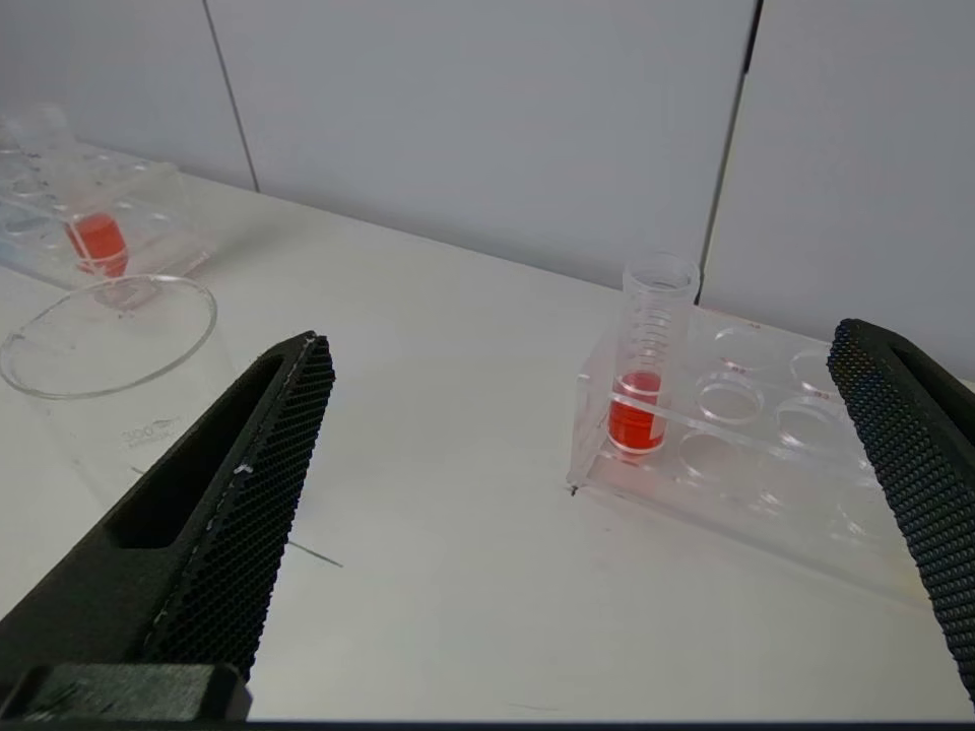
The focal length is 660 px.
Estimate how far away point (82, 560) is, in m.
0.074
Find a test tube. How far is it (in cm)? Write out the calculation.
Pixel: (662, 277)
Edge pixels: (616, 346), (676, 360)
Span in pixels = √((676 - 616)² + (360 - 346)²) = 62 px
Physical span ≈ 2.6 cm
Distance from the camera = focal length · physical span / span in pixels = 660 · 2.6 / 62 = 27.7 cm
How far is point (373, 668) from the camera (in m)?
0.266
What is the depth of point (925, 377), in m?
0.103
